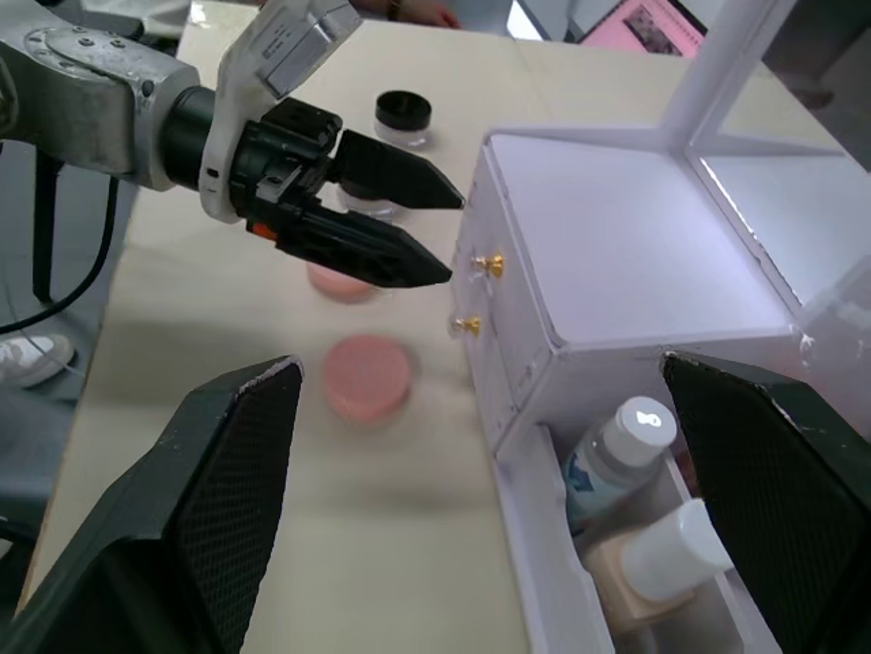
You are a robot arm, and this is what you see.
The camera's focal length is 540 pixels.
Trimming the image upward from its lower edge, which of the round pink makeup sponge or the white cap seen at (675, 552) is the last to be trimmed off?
The round pink makeup sponge.
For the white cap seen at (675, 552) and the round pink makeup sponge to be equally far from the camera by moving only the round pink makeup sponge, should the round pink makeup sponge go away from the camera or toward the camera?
Toward the camera.
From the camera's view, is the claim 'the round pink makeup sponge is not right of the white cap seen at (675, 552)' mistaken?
No.
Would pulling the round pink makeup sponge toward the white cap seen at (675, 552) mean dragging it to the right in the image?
Yes.
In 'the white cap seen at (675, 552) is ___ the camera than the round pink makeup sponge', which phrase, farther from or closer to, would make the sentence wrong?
Farther from.
